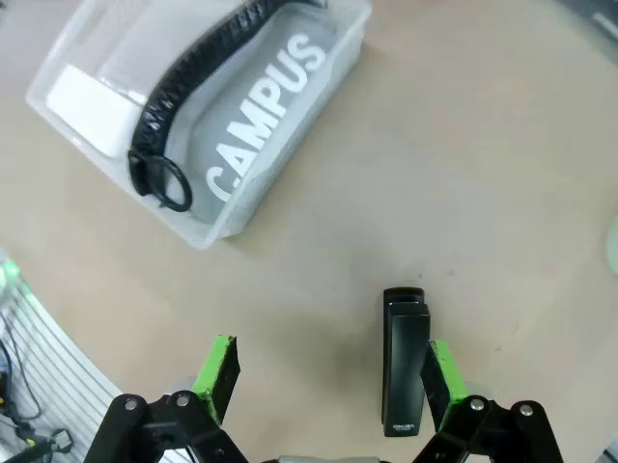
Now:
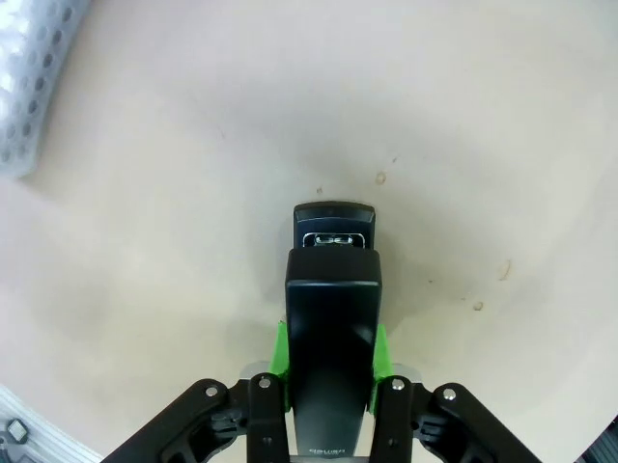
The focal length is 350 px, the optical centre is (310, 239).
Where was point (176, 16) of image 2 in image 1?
[355, 168]
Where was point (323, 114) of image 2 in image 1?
[427, 236]
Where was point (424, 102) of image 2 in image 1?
[476, 234]
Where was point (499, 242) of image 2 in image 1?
[510, 311]
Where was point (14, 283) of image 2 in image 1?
[187, 304]
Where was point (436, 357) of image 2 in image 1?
[472, 379]
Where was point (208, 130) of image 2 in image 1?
[367, 236]
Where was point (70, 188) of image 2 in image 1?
[266, 251]
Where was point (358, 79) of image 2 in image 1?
[446, 220]
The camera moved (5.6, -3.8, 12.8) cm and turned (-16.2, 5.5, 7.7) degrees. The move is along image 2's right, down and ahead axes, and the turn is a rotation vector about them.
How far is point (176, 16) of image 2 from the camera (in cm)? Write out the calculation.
Same point in image 1: (355, 168)
Lens distortion: too large to triangulate
Depth: about 12.3 cm
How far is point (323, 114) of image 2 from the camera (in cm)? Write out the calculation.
Same point in image 1: (427, 236)
Lens distortion: too large to triangulate
Depth: about 13.4 cm
